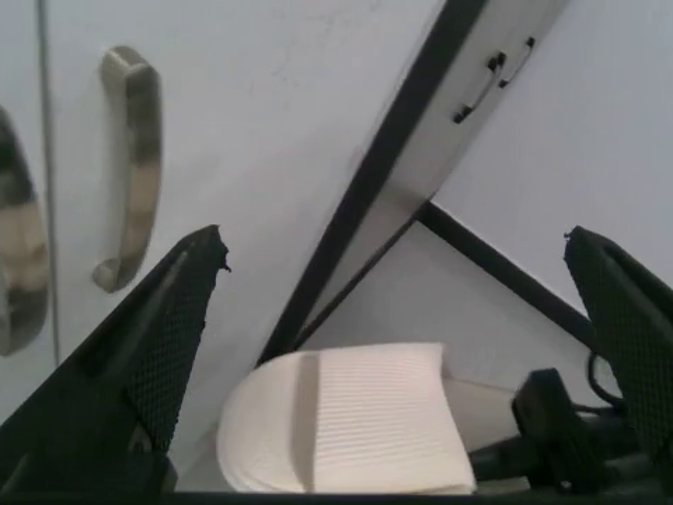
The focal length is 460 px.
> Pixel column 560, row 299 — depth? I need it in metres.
Looks like 1.002 m.
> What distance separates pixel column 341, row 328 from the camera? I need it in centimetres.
It's 86.2 cm away.
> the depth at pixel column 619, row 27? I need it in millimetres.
It's roughly 706 mm from the lens.
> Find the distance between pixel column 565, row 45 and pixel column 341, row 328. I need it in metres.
I get 0.634 m.
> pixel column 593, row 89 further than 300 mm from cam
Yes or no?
Yes.
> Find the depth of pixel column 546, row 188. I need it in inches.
Depth: 35.0 in.
